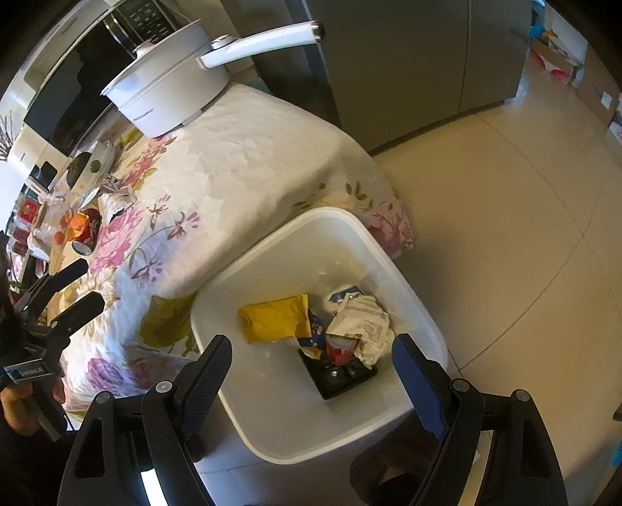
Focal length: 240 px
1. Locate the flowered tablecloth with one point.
(x=241, y=156)
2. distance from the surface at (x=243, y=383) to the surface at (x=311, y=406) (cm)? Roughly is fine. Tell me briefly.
~17 cm
